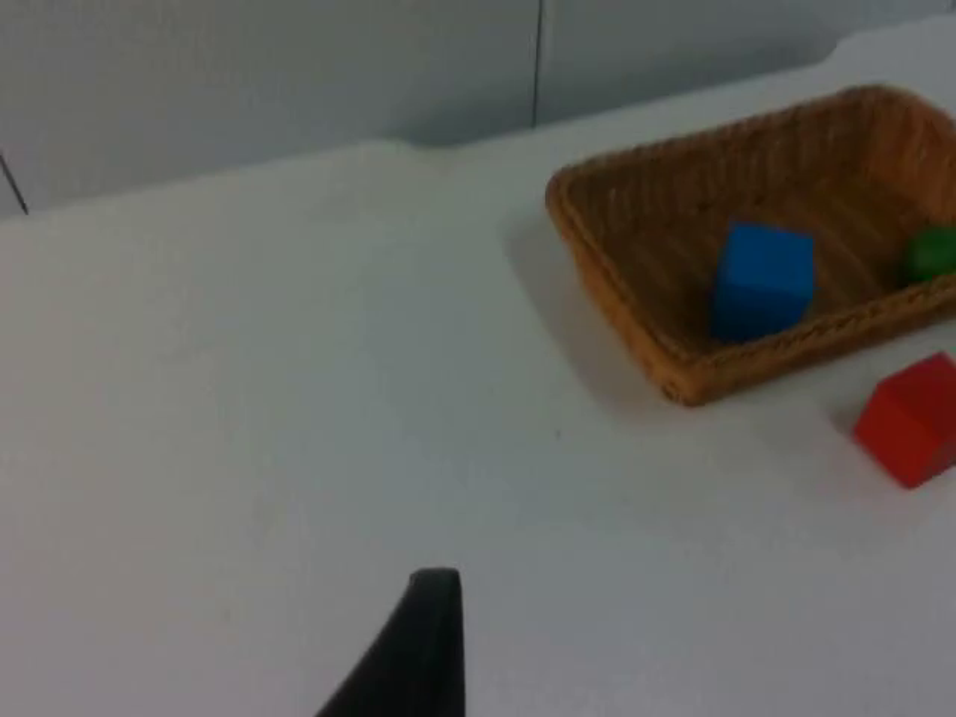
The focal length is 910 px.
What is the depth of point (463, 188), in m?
0.701
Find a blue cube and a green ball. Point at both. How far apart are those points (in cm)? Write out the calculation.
Blue cube: pixel (765, 277), depth ≈ 54.4 cm
Green ball: pixel (931, 253), depth ≈ 58.3 cm
Gap in the image plane ≈ 11.7 cm
Depth gap = 58.3 − 54.4 = 3.9 cm
Total distance = √(gap in the image plane² + depth gap²) = √(11.7² + 3.9²) = 12.3 cm
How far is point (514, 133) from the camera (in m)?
0.781
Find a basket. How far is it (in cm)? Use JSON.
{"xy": [852, 168], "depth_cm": 69.2}
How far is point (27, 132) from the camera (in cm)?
63.1
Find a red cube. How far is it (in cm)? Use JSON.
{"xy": [907, 421], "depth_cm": 51.0}
